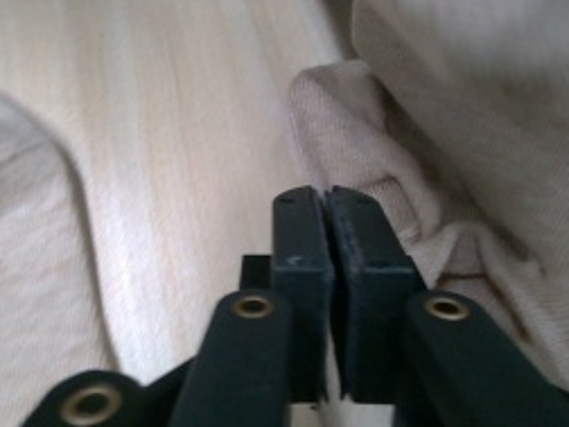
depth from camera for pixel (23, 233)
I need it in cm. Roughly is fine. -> 11 cm from the camera.
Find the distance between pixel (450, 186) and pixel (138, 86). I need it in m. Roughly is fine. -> approx 0.08 m
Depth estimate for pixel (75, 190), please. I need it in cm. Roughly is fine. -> I'd say 12 cm.
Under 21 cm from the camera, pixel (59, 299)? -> Yes
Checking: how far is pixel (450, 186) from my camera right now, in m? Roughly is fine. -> 0.11 m from the camera.
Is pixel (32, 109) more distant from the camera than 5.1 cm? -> Yes
